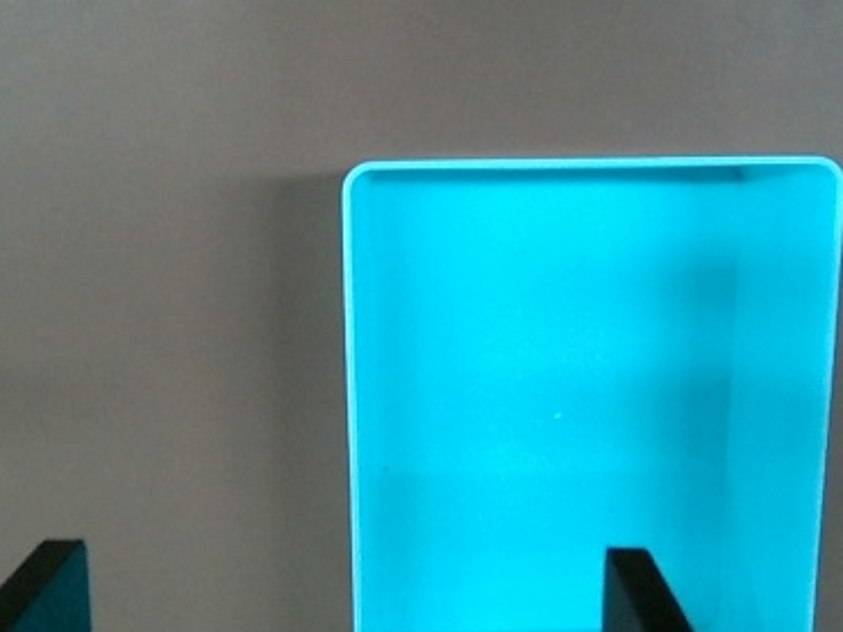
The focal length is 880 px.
Prompt: Find the distance between the bin located at (x=598, y=458) and the camera. (in centimeters)
Response: 54.2 centimeters.

Prompt: Estimate how far the bin located at (x=598, y=458) sits to the left or right of the gripper tips. (in centimeters)
Response: Right 12.9 centimeters.

